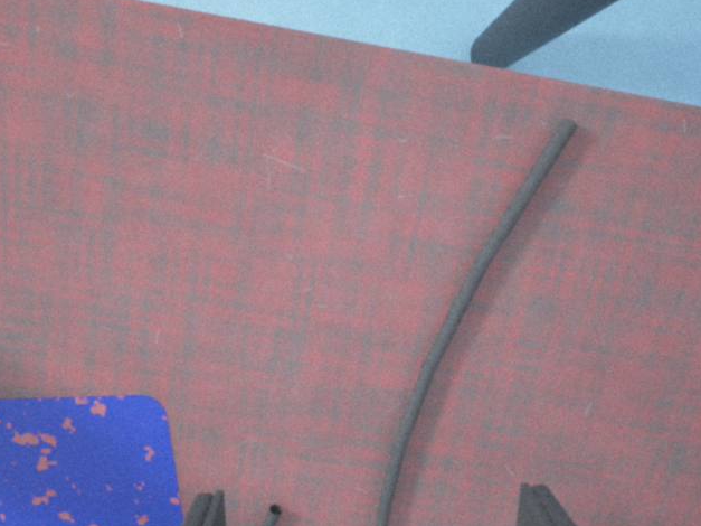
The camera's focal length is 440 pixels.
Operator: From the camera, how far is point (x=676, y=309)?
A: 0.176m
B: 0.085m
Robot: A
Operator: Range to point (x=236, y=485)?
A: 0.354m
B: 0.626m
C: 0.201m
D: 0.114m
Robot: C
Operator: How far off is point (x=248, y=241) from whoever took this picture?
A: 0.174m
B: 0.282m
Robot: A
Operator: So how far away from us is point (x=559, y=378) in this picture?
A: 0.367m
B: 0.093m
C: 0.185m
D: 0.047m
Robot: C
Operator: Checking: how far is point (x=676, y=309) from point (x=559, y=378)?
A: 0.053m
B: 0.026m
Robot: A
